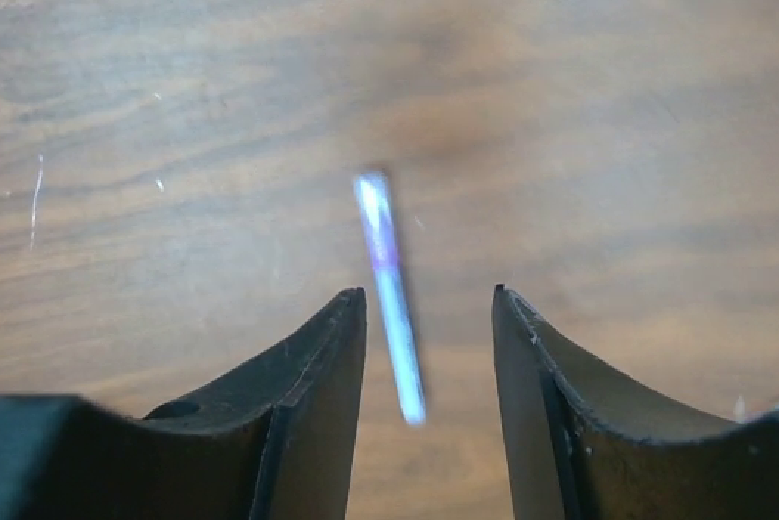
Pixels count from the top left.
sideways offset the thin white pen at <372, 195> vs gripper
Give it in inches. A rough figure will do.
1 in left.
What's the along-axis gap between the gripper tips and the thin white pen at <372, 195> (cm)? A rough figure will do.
8 cm.
